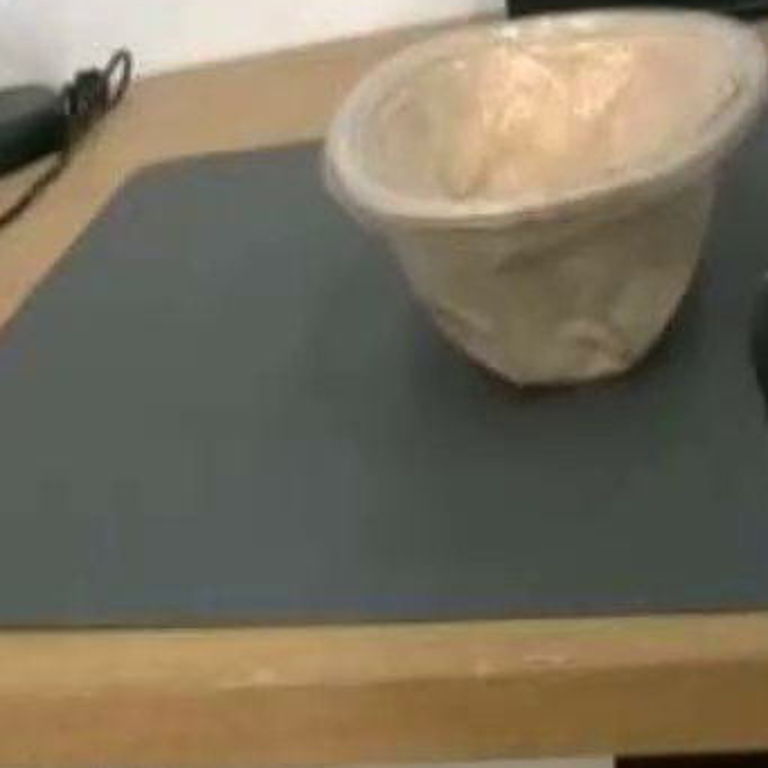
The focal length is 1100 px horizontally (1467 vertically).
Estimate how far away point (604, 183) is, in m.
0.307
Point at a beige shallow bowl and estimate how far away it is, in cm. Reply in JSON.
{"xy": [512, 248], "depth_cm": 31.4}
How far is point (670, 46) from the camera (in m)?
0.434
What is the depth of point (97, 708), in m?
0.319
